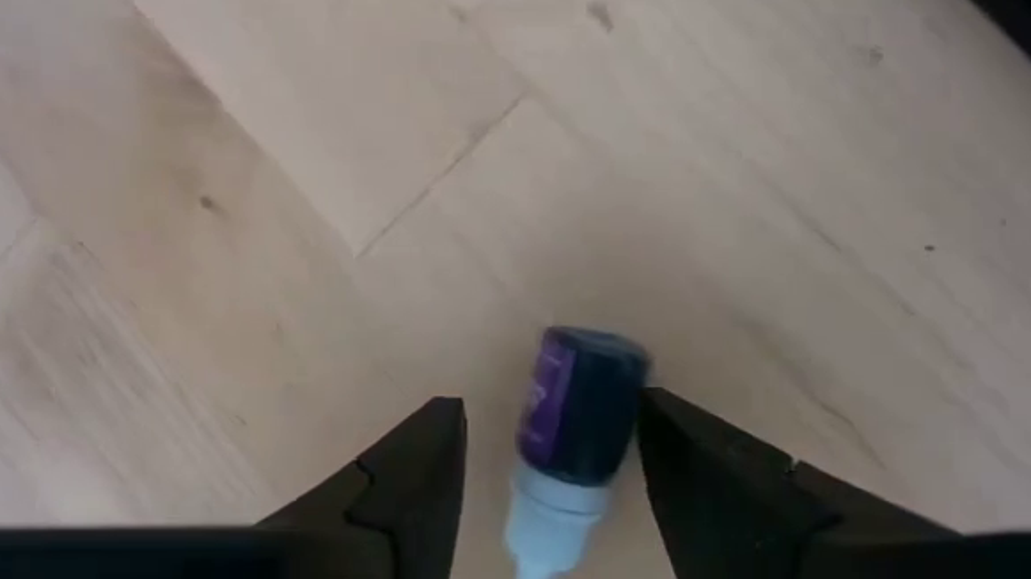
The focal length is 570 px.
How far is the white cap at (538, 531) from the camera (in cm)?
9.5
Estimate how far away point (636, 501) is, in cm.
10.1
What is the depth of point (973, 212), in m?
0.091
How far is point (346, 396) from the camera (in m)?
0.110
